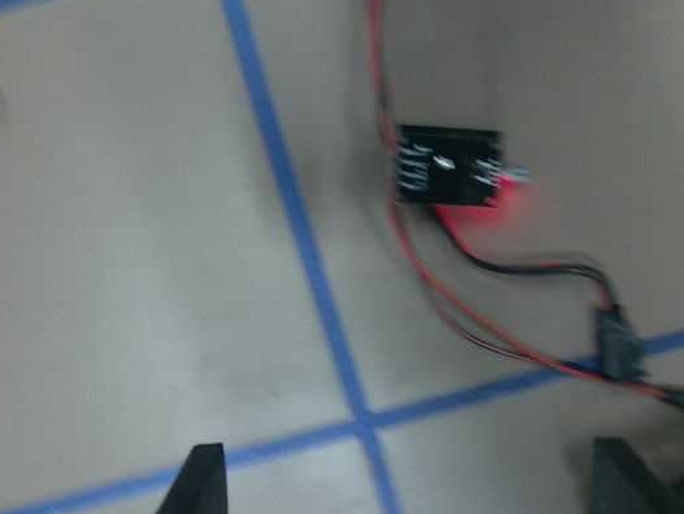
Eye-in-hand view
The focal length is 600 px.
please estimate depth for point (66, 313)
30.4 centimeters
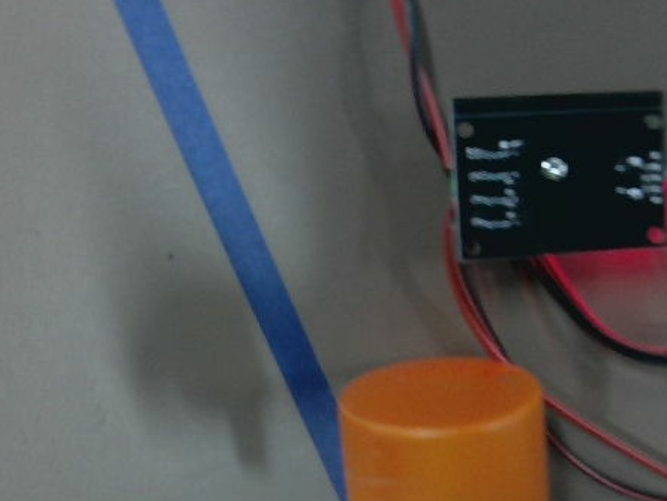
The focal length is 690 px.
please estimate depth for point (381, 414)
14.4 centimeters
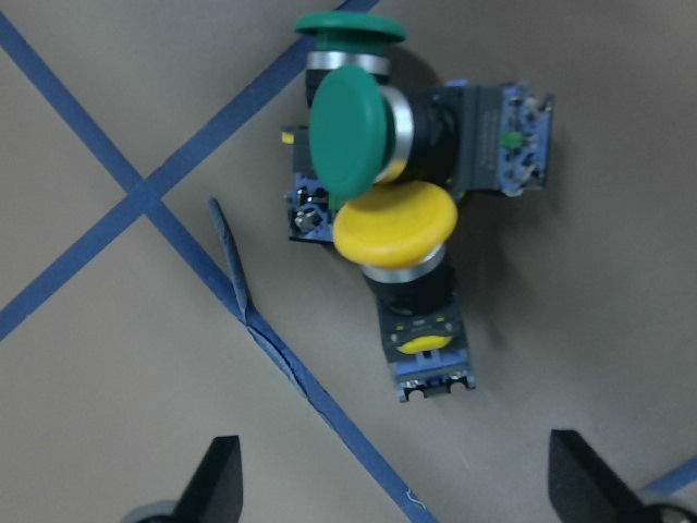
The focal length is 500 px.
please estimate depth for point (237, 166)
20.8 centimeters
